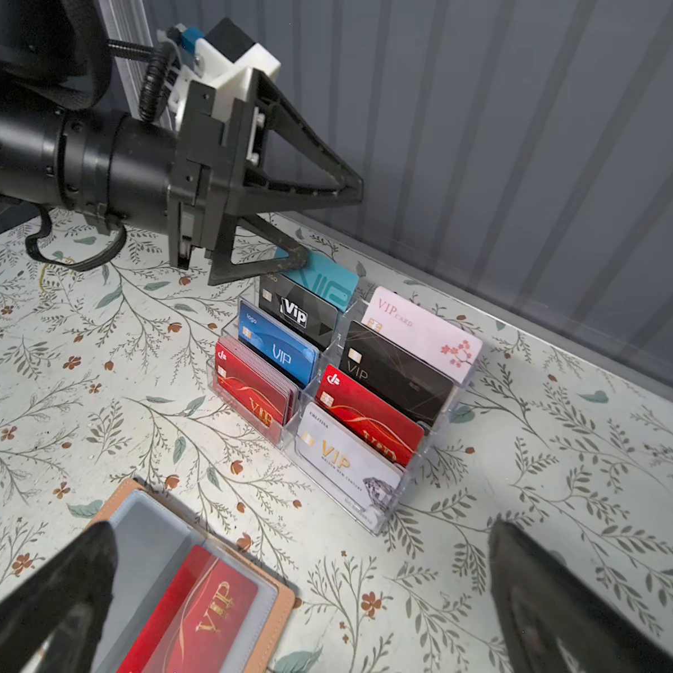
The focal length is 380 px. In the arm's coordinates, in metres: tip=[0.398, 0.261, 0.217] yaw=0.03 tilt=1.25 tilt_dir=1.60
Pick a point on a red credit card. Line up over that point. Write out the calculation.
Red credit card: at (203, 612)
Going straight down, the gripper lands at: (298, 657)
Gap right in the picture ≈ -0.062 m
Gap up in the picture ≈ 0.022 m
Picture right, in the arm's axes = (cos(yaw), sin(yaw)) = (cos(0.03), sin(0.03)) = (1.000, 0.030)
Picture up, in the arm's axes = (-sin(yaw), cos(yaw)) = (-0.030, 1.000)
Move = gap right × picture right + gap up × picture up = -0.062 × (1.000, 0.030) + 0.022 × (-0.030, 1.000) = (-0.063, 0.020) m
Target = tip + move = (0.398, 0.261) + (-0.063, 0.020) = (0.335, 0.281) m
Distance to move = √((-0.063)² + 0.020²) = 0.066 m
Already lined up (within 0.02 m)? 0.066 ≥ 0.02, so no
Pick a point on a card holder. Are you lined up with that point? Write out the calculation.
Card holder: at (282, 606)
Going straight down, the gripper lands at: (298, 657)
Gap right in the picture ≈ -0.011 m
Gap up in the picture ≈ 0.024 m
Picture right, in the arm's axes = (cos(yaw), sin(yaw)) = (cos(0.03), sin(0.03)) = (1.000, 0.030)
Picture up, in the arm's axes = (-sin(yaw), cos(yaw)) = (-0.030, 1.000)
Move = gap right × picture right + gap up × picture up = -0.011 × (1.000, 0.030) + 0.024 × (-0.030, 1.000) = (-0.012, 0.024) m
Target = tip + move = (0.398, 0.261) + (-0.012, 0.024) = (0.386, 0.285) m
Distance to move = √((-0.012)² + 0.024²) = 0.027 m
Lined up (within 0.02 m)? 0.027 ≥ 0.02, so no
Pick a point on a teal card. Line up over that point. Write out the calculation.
Teal card: at (334, 276)
Going straight down, the gripper lands at: (298, 657)
Gap right in the picture ≈ 0.028 m
Gap up in the picture ≈ 0.222 m
Picture right, in the arm's axes = (cos(yaw), sin(yaw)) = (cos(0.03), sin(0.03)) = (1.000, 0.030)
Picture up, in the arm's axes = (-sin(yaw), cos(yaw)) = (-0.030, 1.000)
Move = gap right × picture right + gap up × picture up = 0.028 × (1.000, 0.030) + 0.222 × (-0.030, 1.000) = (0.021, 0.223) m
Target = tip + move = (0.398, 0.261) + (0.021, 0.223) = (0.419, 0.484) m
Distance to move = √(0.021² + 0.223²) = 0.224 m
Already lined up (within 0.02 m)? 0.224 ≥ 0.02, so no
